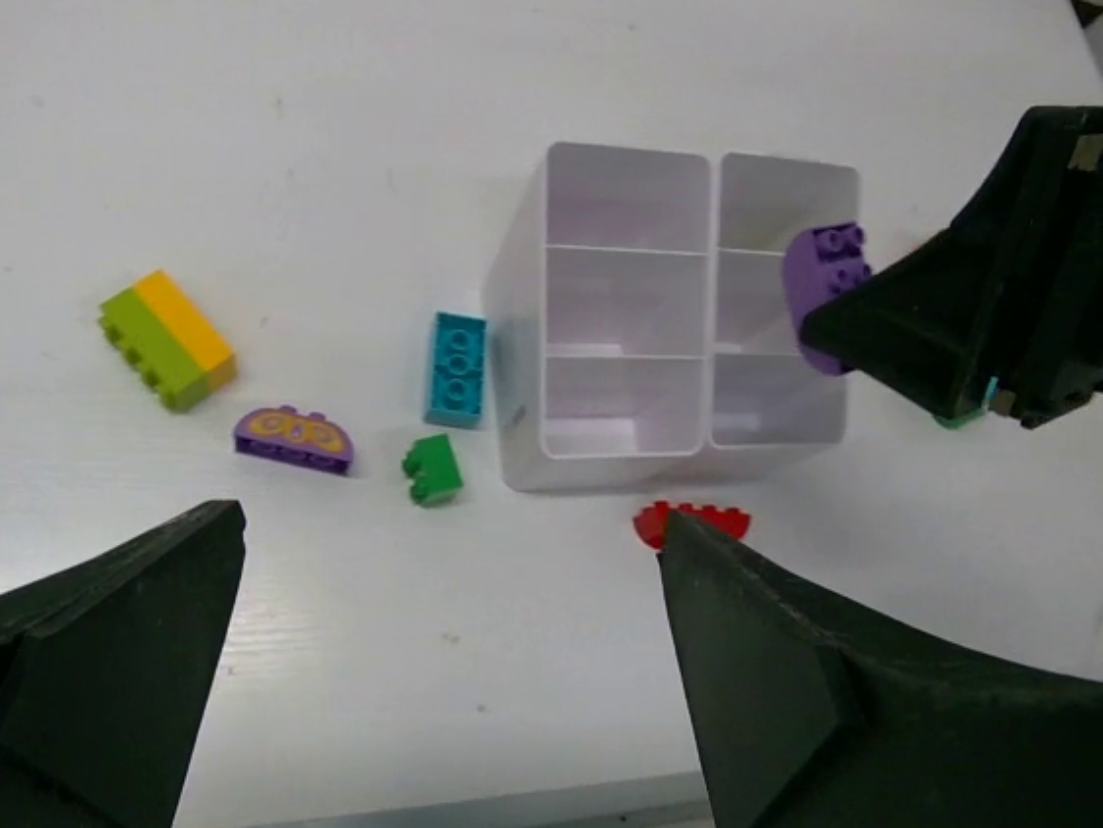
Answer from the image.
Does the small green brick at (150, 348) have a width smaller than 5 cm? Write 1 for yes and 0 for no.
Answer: 1
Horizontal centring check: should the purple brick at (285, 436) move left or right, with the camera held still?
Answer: Right.
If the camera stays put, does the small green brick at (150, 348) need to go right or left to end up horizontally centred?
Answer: Right.
